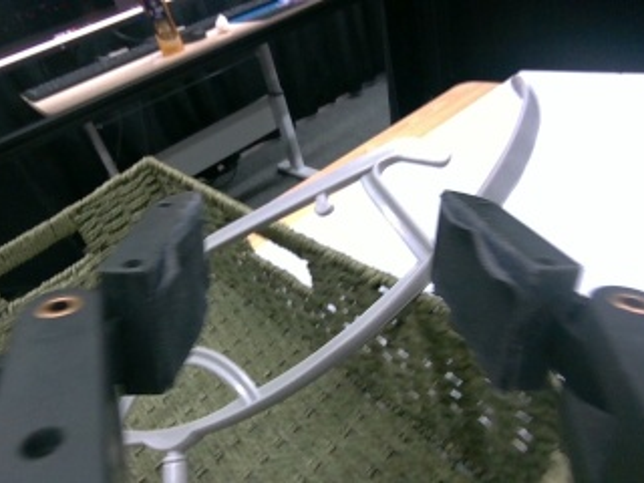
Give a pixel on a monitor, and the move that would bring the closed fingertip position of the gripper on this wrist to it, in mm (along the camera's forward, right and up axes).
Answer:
(23, 25), offset (1284, -1011, 733)

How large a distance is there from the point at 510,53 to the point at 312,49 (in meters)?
1.395

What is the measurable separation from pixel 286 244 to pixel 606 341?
187mm

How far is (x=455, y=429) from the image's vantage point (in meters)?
0.224

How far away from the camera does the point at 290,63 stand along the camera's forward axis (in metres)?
2.394

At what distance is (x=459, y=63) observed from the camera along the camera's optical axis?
4.786 ft

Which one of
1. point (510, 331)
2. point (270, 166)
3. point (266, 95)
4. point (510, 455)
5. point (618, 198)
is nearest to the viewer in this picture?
point (510, 331)

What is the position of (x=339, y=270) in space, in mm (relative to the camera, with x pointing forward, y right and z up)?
(215, 8, -14)

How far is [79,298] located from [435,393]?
0.186 metres

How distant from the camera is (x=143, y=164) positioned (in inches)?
15.80

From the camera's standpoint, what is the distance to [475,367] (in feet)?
0.589

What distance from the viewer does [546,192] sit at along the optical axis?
0.430 meters

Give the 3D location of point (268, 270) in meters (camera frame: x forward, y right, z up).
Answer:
(0.300, -0.037, -0.020)

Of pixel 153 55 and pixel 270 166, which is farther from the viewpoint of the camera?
pixel 270 166

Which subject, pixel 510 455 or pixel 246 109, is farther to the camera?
pixel 246 109

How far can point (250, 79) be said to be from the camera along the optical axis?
2130 millimetres

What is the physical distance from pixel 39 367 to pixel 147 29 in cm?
192.2

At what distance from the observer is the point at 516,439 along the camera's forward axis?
0.611ft

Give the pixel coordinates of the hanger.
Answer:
[389, 302]
